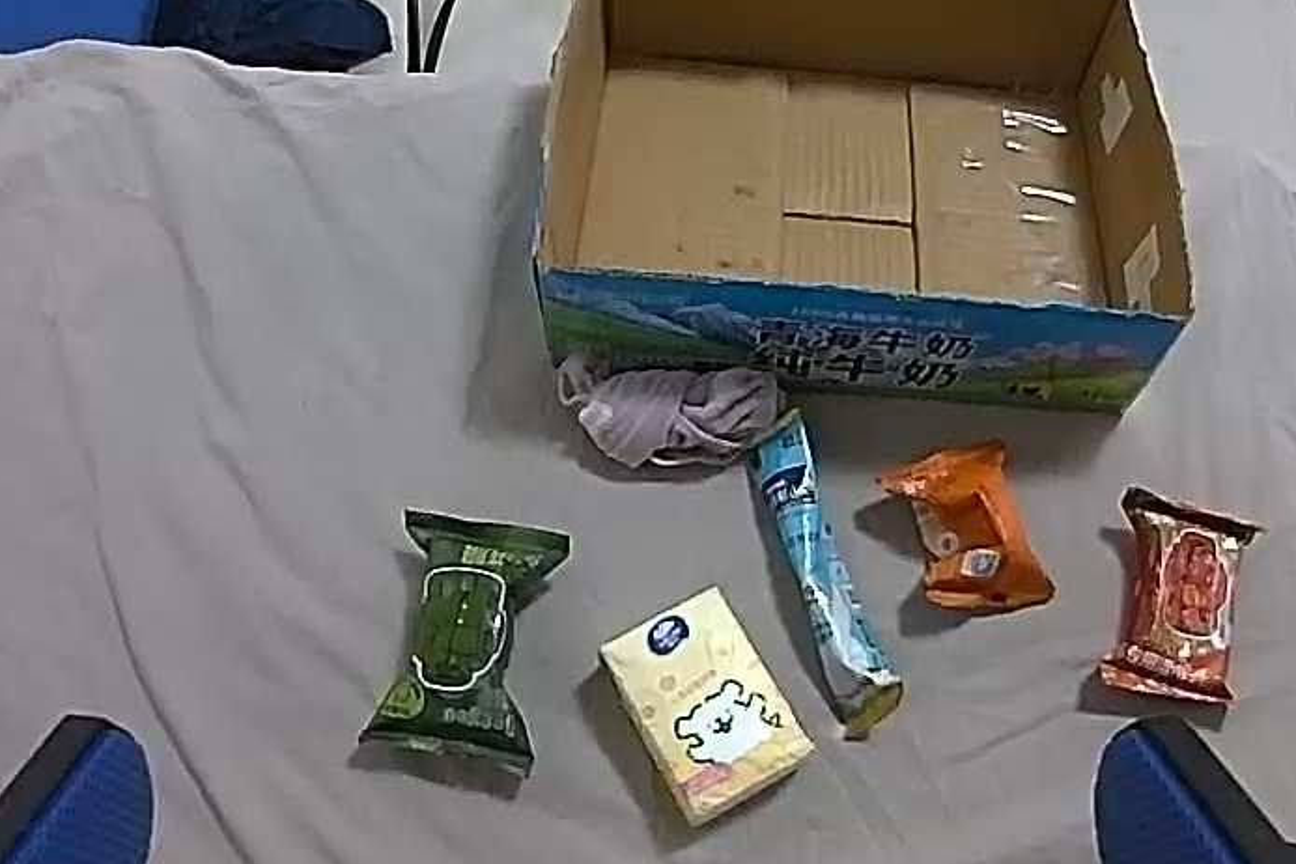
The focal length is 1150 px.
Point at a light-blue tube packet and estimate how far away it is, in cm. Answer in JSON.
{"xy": [820, 575], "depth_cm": 54.4}
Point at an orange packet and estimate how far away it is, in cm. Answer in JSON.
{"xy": [964, 551], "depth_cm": 53.0}
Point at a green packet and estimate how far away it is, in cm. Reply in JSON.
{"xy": [465, 650], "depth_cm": 50.5}
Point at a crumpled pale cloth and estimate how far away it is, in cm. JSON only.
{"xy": [680, 411], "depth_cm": 57.4}
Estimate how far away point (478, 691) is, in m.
0.499
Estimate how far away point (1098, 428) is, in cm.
59.8
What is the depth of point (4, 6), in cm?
89.9
